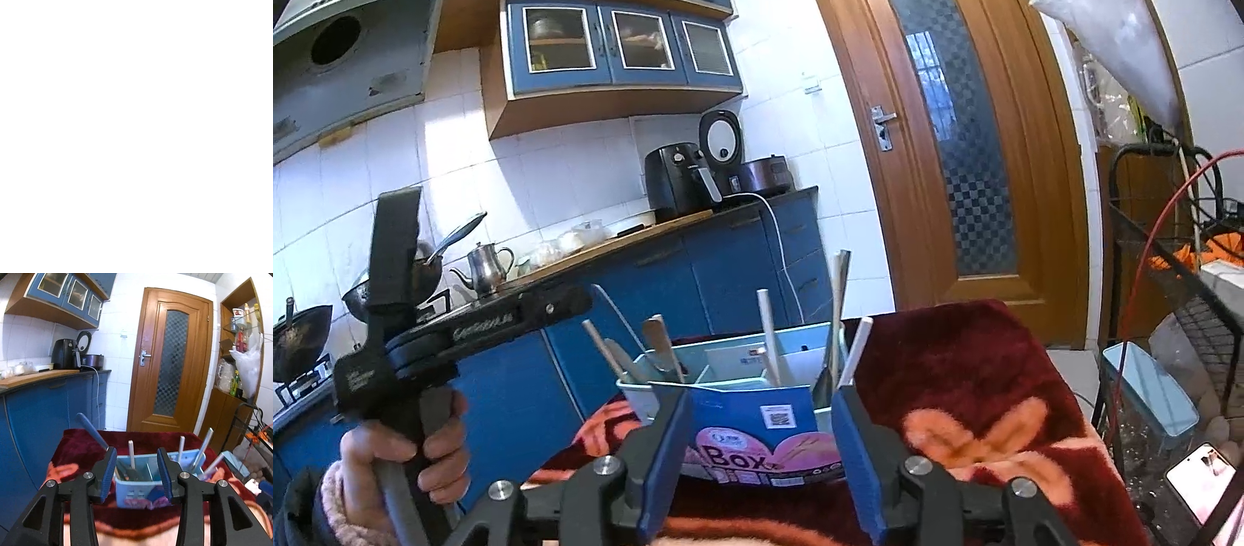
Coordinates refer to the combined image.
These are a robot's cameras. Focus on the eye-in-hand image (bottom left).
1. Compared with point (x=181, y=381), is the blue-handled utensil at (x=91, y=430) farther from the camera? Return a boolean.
False
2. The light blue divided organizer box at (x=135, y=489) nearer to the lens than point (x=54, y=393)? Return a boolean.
True
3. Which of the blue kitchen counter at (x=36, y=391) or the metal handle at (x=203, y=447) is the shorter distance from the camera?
The metal handle.
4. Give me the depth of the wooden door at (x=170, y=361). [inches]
52.6 inches.
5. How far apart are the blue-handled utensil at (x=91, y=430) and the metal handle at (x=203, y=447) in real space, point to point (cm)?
23.2 centimeters.
